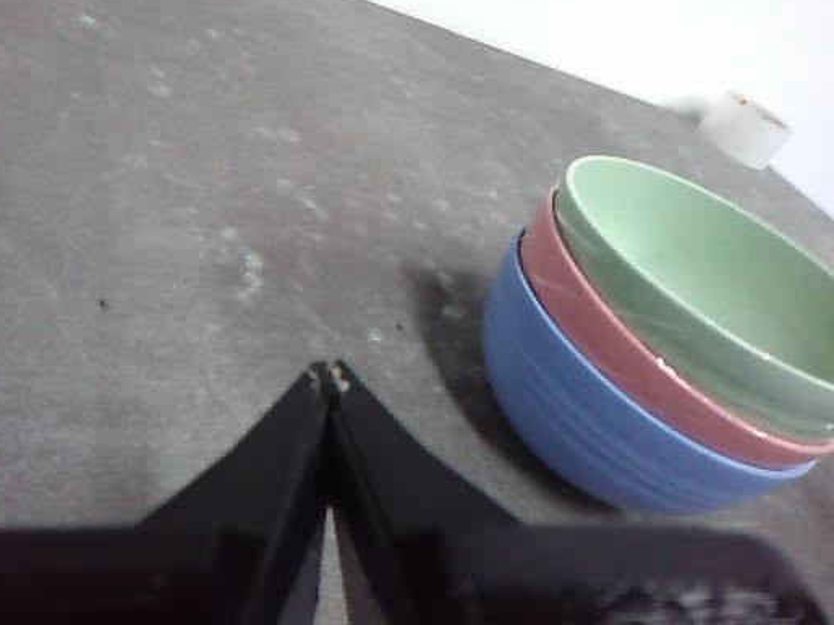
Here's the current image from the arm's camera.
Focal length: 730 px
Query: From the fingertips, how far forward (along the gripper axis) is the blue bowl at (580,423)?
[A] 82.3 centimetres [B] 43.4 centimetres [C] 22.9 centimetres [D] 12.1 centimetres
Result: D
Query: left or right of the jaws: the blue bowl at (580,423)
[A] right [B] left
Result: A
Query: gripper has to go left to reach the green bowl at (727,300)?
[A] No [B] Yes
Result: A
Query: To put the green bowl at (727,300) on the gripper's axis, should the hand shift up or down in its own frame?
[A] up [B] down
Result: B
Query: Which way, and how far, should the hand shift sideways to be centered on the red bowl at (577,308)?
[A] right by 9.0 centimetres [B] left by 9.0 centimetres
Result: A
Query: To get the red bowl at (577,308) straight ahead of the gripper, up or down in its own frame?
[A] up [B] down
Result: B
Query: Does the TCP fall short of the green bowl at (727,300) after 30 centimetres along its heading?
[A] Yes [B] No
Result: B
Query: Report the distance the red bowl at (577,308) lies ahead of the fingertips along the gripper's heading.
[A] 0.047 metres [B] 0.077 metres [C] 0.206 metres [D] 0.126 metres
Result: D
